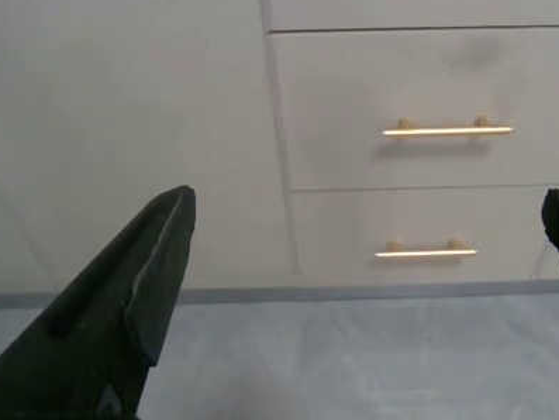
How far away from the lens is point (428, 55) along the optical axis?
0.518 metres

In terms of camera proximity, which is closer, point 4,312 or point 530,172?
point 530,172

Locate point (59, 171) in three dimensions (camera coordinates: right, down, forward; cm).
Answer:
(-29.4, -5.2, 66.6)

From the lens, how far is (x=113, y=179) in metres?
0.670

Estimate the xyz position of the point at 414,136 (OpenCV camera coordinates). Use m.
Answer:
(0.179, -0.097, 0.590)

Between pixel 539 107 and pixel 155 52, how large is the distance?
1.552 feet

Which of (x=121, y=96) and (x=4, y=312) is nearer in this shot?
(x=121, y=96)

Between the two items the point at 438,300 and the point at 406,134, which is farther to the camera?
the point at 438,300

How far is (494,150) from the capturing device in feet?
1.980

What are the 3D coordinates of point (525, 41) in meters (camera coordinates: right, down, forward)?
(0.284, -0.195, 0.498)

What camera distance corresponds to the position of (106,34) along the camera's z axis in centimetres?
52.2

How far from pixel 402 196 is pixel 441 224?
0.093 meters

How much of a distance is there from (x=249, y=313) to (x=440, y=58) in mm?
543

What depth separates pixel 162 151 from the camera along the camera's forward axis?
630 mm

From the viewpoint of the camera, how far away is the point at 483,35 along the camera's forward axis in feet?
1.634

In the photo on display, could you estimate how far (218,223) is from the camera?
0.719 meters

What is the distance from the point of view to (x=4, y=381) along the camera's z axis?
76mm

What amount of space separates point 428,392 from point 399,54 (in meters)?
0.507

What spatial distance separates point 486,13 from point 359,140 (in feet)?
0.694

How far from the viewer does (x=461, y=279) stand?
815mm

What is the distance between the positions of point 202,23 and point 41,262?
1.701 ft
